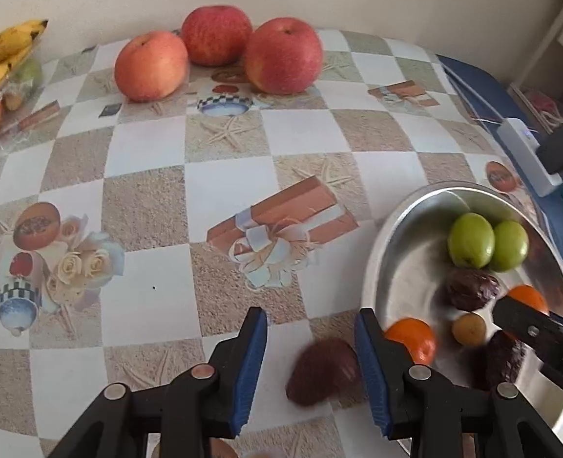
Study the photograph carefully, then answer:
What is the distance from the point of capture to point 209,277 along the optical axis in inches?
7.18

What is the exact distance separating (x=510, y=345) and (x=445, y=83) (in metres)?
0.354

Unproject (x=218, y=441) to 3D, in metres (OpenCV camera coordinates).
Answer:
(-0.038, 0.118, 0.136)

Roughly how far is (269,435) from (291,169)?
179 millimetres

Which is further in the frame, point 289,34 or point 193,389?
point 289,34

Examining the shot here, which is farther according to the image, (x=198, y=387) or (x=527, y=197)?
(x=527, y=197)

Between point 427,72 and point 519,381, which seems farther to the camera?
point 427,72

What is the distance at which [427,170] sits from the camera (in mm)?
241

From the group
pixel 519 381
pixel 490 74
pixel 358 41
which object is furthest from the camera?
pixel 490 74

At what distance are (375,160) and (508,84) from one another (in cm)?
53.2

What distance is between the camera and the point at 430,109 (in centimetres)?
30.6

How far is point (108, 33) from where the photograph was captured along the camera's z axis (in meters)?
0.289

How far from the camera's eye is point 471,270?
181mm

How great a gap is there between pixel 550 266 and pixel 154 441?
339 mm

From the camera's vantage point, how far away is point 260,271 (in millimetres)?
189

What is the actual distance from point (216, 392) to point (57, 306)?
16.1 cm

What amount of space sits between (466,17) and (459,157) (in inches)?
12.51

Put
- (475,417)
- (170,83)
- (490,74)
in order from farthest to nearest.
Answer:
(490,74) → (170,83) → (475,417)

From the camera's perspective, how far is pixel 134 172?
8.04 inches

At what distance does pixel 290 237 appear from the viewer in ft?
0.655

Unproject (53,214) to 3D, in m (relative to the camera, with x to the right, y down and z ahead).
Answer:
(-0.177, -0.012, 0.182)

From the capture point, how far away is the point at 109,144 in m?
0.214

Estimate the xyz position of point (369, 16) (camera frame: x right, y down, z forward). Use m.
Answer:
(0.120, -0.311, 0.345)
